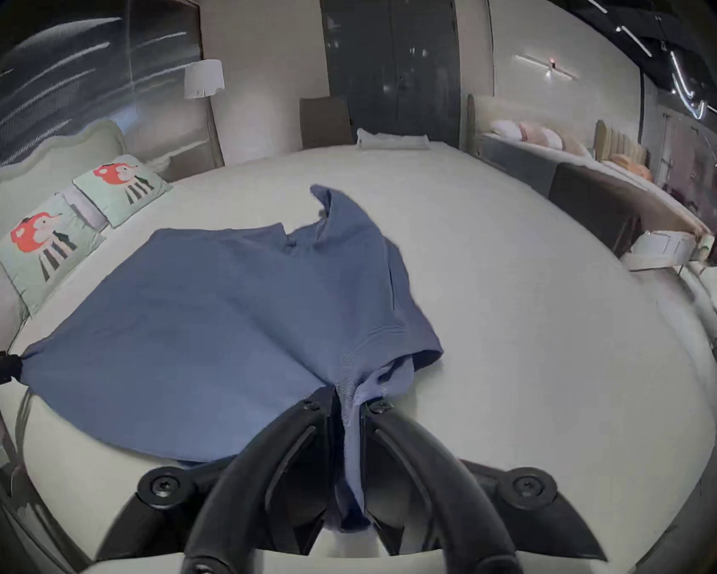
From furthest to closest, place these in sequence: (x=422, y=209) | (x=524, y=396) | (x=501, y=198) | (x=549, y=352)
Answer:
(x=501, y=198), (x=422, y=209), (x=549, y=352), (x=524, y=396)

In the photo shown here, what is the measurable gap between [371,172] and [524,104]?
9.665 ft

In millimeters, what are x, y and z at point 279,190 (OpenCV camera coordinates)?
(-196, -239, 552)

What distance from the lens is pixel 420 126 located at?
2.303 m

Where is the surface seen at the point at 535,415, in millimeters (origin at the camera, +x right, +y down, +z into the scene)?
(129, 94, 130)

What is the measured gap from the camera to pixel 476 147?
2.228 meters

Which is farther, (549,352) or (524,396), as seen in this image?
(549,352)

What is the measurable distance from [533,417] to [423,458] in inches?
5.28

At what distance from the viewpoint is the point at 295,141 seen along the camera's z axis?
2.287m

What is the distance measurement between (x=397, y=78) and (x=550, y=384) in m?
2.926

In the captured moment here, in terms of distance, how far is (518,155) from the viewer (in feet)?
5.083

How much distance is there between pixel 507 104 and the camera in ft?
6.117

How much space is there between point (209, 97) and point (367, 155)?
2.571 meters

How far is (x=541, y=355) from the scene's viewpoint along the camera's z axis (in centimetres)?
16.7

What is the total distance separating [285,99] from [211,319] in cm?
278.1

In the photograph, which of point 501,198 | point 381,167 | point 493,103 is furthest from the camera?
point 493,103

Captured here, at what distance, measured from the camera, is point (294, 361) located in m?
0.160

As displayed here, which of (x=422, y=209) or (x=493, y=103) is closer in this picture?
(x=422, y=209)

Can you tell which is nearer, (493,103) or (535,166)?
(535,166)

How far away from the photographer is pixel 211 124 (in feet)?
6.400

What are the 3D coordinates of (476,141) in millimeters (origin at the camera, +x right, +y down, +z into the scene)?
(1327, -1621, 2180)

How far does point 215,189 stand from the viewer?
0.701 meters

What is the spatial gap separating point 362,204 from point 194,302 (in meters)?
0.325
